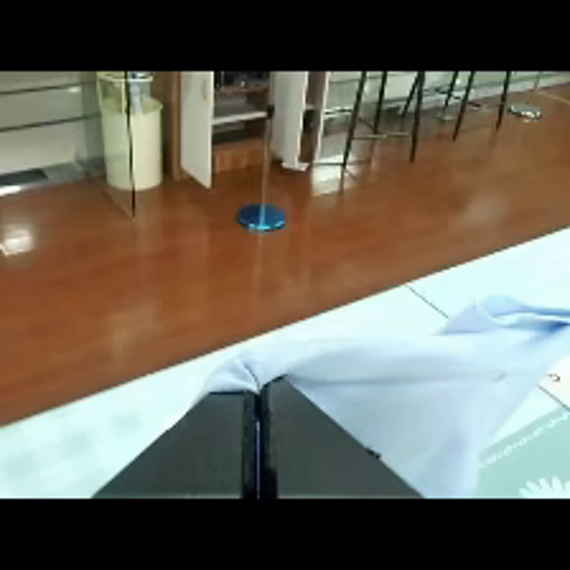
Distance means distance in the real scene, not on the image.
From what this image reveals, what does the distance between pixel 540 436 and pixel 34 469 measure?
740 mm

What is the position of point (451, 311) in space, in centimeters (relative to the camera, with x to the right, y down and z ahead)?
(35.3, 3.3, 116.0)

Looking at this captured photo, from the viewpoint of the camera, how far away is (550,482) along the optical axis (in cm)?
86.9

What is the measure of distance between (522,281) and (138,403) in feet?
2.71

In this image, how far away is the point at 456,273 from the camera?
4.157ft

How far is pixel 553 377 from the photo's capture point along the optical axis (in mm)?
1048

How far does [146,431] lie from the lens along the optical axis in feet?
2.86

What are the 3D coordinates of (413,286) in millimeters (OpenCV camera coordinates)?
(294, -16, 1217)

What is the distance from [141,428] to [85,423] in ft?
0.26

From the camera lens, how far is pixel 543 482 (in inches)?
34.17

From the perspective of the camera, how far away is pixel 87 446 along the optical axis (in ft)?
2.76

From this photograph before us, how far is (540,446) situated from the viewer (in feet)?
3.02

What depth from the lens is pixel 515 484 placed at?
0.86 m

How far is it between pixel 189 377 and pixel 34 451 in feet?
0.82

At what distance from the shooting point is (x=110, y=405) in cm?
90.2

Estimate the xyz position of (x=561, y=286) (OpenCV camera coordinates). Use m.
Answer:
(0.612, -0.017, 1.264)

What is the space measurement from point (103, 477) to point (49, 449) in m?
0.09
